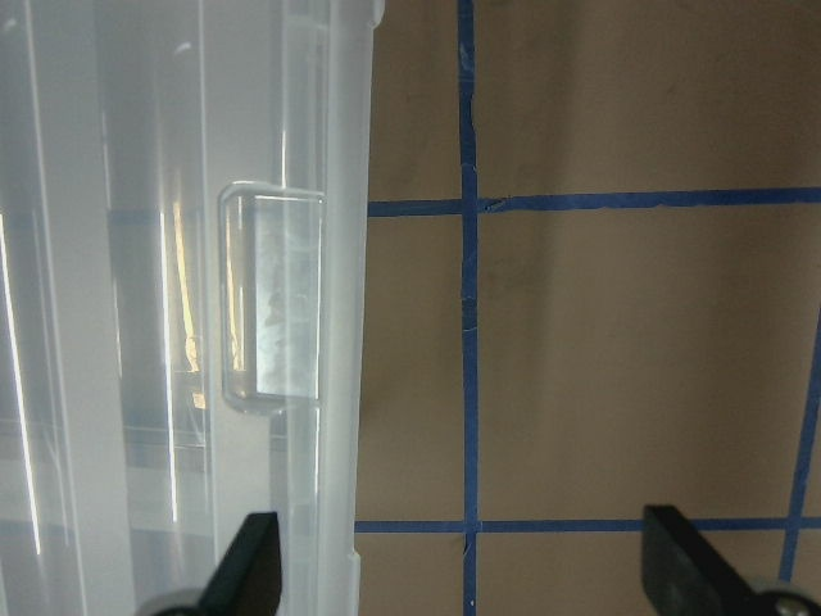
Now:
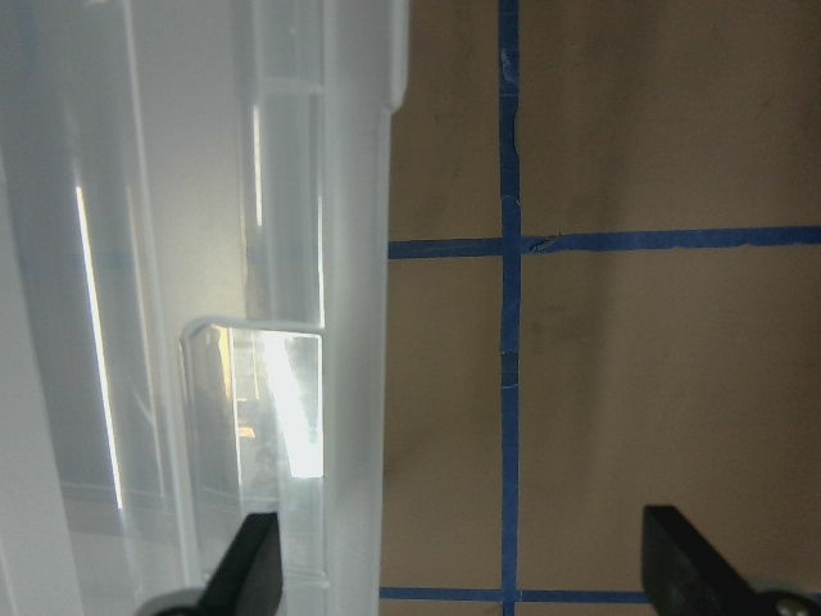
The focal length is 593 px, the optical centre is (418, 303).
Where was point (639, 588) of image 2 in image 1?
[585, 517]
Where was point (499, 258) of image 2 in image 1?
[459, 217]
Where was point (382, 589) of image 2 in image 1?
[359, 524]
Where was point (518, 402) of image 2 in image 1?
[477, 343]
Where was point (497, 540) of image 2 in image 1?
[460, 473]
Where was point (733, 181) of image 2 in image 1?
[646, 153]
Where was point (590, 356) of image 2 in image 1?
[537, 302]
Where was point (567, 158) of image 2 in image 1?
[514, 133]
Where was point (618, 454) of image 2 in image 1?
[563, 391]
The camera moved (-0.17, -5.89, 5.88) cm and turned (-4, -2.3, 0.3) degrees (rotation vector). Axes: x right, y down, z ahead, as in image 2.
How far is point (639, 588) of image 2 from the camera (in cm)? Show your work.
In image 1: (585, 517)
Lens distortion: small
Corrected for the turn = (585, 517) rotated by (4, 2.3, -0.3) degrees = (608, 473)
Parallax in y = 473 - 588 = -115 px
Pixels from centre = 473 - 303 = 170 px
Depth = (focal length * move down - pixels from centre * move ahead) / parallax = (593 * (-5.89) - 170 * 5.88) / (-115) = (-3492.77 - 999.6) / (-115) = -4492.37 / (-115) = 39.1 cm
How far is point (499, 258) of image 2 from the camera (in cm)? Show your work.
In image 1: (459, 217)
Lens distortion: small
Corrected for the turn = (459, 217) rotated by (4, 2.3, -0.3) degrees = (483, 174)
Parallax in y = 174 - 258 = -84 px
Pixels from centre = 174 - 303 = -129 px
Depth = (focal length * move down - pixels from centre * move ahead) / parallax = (593 * (-5.89) - (-129) * 5.88) / (-84) = (-3492.77 - (-758.52)) / (-84) = -2734.25 / (-84) = 32.6 cm
